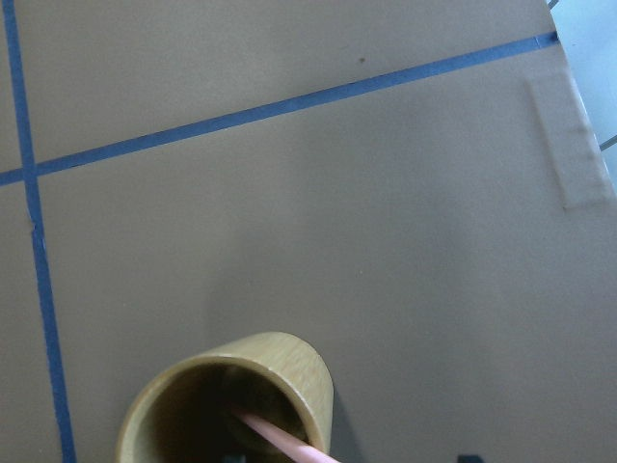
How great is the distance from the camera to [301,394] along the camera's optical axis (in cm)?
17.4

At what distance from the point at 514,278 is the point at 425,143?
0.11 meters

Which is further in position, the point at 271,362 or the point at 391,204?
the point at 391,204

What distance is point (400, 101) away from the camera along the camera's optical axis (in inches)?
12.83

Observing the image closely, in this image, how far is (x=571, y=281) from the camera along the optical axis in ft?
0.99

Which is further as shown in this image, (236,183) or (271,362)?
(236,183)

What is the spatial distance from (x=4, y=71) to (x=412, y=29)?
12.48 inches

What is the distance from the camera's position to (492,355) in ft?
0.97

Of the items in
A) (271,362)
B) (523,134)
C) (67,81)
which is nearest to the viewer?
(271,362)

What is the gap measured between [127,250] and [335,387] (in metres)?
0.17

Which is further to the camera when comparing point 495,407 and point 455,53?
point 455,53

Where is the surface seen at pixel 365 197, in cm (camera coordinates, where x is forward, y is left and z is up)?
(31.7, -4.0, 2.3)

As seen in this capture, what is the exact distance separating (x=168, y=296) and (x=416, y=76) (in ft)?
0.79

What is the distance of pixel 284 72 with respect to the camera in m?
0.33

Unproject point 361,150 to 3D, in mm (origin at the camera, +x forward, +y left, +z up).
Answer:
(322, -37, 57)

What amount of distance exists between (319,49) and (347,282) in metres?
0.17

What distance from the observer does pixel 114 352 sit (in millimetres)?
310

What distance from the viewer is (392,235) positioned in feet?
1.02

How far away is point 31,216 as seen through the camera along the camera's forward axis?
12.91 inches

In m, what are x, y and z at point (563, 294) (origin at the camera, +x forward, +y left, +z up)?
(0.300, -0.171, -0.044)

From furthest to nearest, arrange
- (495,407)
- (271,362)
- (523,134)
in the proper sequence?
(523,134) > (495,407) > (271,362)

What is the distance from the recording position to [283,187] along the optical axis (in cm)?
32.1

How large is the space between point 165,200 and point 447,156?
0.21m
